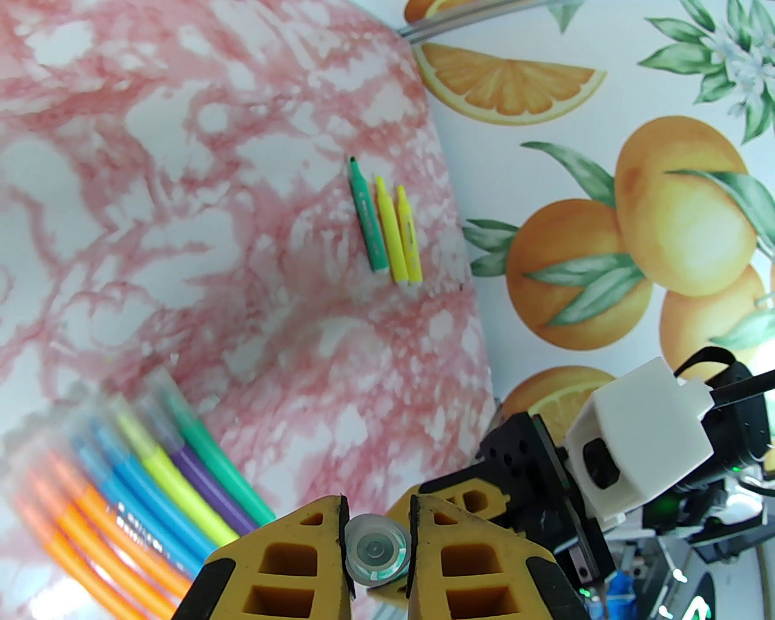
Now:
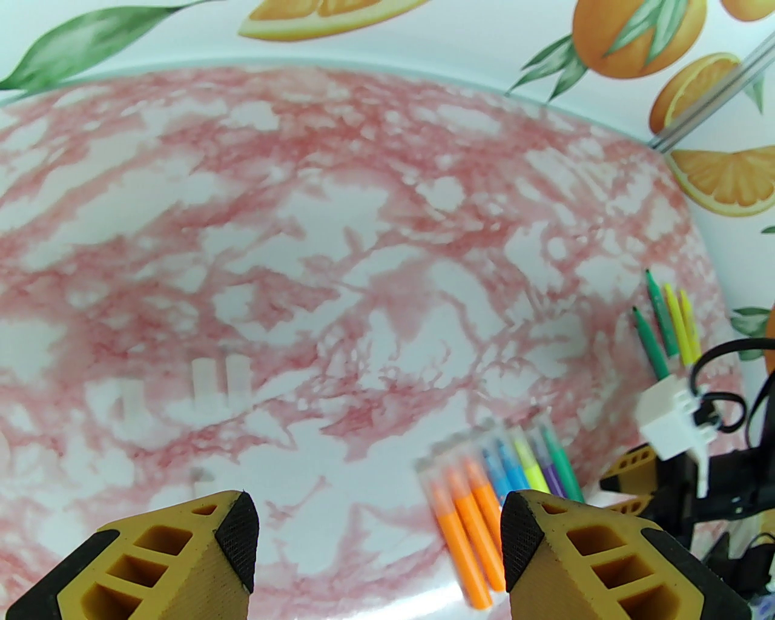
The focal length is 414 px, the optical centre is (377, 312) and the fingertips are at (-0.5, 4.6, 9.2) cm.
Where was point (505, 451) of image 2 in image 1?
[104, 438]
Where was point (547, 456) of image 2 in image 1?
[174, 434]
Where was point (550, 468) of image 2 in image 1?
[183, 453]
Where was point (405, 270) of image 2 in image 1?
out of view
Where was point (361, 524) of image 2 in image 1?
out of view
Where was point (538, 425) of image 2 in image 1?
[153, 390]
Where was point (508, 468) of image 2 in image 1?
[115, 463]
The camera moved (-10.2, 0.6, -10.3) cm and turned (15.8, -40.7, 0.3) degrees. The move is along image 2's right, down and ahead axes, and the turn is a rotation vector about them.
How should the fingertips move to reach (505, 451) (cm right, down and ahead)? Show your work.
Match in image 1: (104, 438)
Lens distortion: small
With the camera's turn undone = (104, 438) rotated by (-15.8, 40.7, -0.3) degrees = (422, 546)
Shift in y = 546 - 451 = 95 px
Pixels from centre = 546 - 312 = 234 px
Depth = (focal length * move down - pixels from centre * move ahead) / shift = (414 * 0.6 - 234 * (-10.3)) / 95 = (248.4 - (-2410.2)) / 95 = 2658.6 / 95 = 28.0 cm
Right of the camera ~ 9.5 cm
Down from the camera ~ 10.3 cm
Offset = (right, down, depth) - fingertips = (9.5, 10.3, 28.0) - (-0.5, 4.6, 9.2) = (10.0, 5.7, 18.8) cm
Would the fingertips close on that exact spot? no
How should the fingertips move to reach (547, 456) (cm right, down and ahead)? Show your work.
Match in image 1: (174, 434)
Lens distortion: too large to triangulate
Estimated depth ~ 29.8 cm
Right of the camera ~ 13.8 cm
Down from the camera ~ 11.7 cm
Offset = (right, down, depth) - fingertips = (13.8, 11.7, 29.8) - (-0.5, 4.6, 9.2) = (14.3, 7.1, 20.6) cm
Would the fingertips close on that exact spot? no
